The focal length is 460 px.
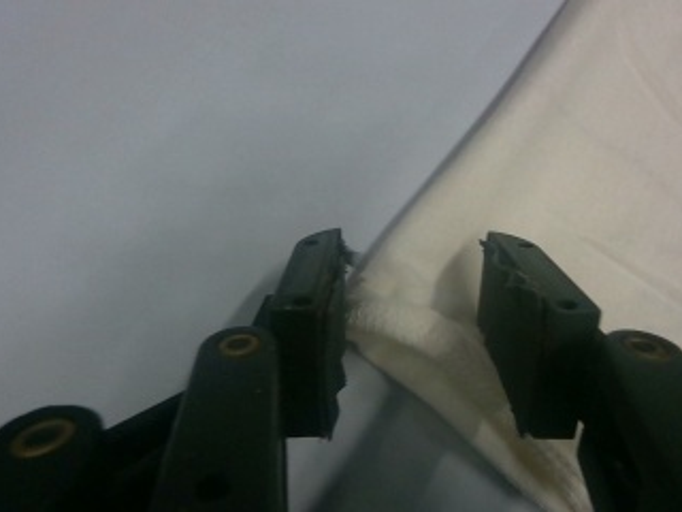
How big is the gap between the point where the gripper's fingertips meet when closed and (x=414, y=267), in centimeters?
0.1

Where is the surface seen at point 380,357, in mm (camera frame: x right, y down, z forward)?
(9, 22, 101)

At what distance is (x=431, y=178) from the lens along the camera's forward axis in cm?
12.1

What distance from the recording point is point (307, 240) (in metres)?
0.098

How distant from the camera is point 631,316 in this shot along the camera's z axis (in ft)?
0.351

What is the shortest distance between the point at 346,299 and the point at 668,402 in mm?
56

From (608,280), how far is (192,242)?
0.103 m

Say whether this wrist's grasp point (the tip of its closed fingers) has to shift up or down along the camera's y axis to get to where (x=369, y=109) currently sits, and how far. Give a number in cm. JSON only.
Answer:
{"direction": "up", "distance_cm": 4.3}

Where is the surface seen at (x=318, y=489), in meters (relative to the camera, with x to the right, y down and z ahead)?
(-0.004, 0.047, 0.094)

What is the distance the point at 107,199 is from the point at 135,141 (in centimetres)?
1.8

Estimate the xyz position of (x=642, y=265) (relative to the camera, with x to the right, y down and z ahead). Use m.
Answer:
(0.077, 0.002, 0.112)

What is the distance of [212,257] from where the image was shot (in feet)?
0.370

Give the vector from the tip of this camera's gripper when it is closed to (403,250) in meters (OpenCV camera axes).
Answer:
(-0.002, -0.003, 0.002)

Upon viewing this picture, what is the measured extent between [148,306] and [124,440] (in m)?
0.050

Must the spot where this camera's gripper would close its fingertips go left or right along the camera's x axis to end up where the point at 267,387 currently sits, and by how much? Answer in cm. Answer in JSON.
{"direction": "left", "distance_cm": 2.7}

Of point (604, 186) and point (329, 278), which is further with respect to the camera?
point (604, 186)

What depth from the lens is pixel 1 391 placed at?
10.1 centimetres

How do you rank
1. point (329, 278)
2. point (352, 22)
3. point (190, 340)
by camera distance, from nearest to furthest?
1. point (329, 278)
2. point (190, 340)
3. point (352, 22)

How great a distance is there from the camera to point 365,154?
0.124 meters

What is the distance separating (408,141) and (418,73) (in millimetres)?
26

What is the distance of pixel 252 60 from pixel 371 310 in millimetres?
86

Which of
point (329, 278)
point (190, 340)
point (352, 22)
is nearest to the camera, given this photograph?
point (329, 278)

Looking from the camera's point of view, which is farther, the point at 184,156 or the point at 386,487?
the point at 184,156

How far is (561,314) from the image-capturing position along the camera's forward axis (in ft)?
0.215

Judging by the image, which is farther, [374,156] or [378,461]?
[374,156]

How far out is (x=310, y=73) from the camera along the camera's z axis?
136mm

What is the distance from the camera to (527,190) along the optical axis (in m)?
0.120
